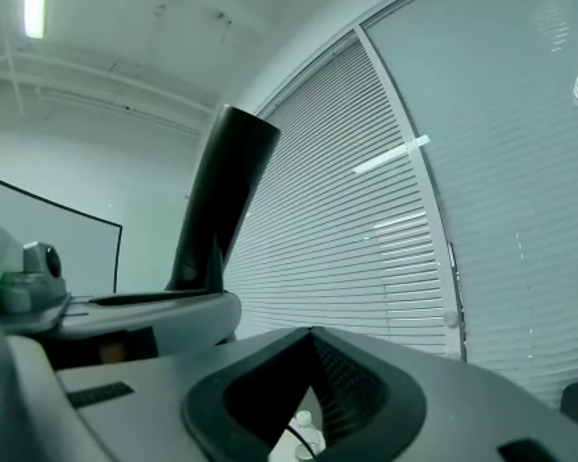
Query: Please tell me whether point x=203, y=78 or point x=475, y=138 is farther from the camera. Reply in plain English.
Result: That's point x=203, y=78.
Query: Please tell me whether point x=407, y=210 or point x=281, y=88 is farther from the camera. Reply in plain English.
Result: That's point x=281, y=88.
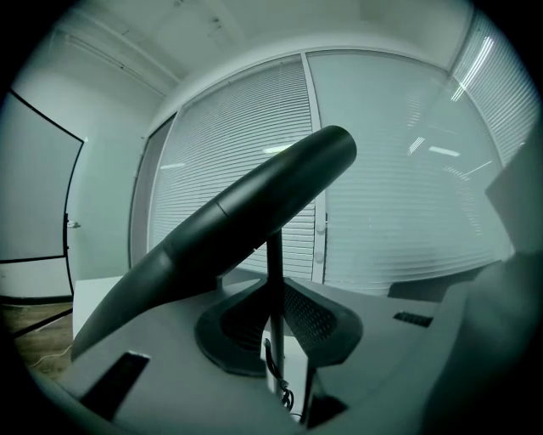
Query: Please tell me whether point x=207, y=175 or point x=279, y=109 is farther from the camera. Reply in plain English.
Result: That's point x=207, y=175.
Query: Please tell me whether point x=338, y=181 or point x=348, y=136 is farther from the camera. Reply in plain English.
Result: That's point x=338, y=181.
